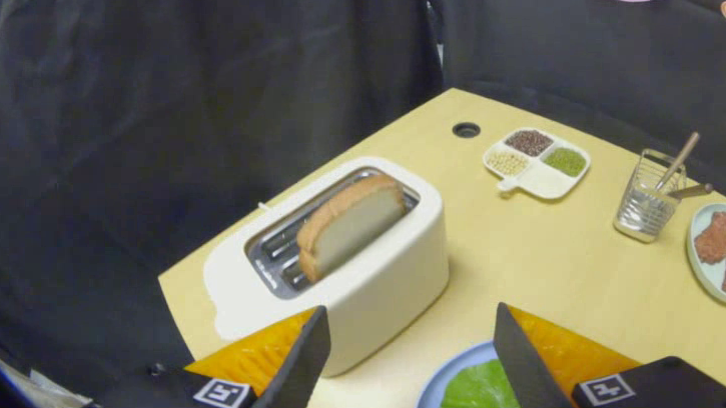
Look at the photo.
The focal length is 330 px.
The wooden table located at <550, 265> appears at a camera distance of 36.5 cm.
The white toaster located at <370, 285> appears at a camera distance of 24.2 cm.
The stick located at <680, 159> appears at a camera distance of 28.7 cm.
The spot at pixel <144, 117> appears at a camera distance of 49.4 cm.
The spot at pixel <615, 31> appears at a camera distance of 42.2 cm.
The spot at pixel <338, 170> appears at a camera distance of 33.2 cm.
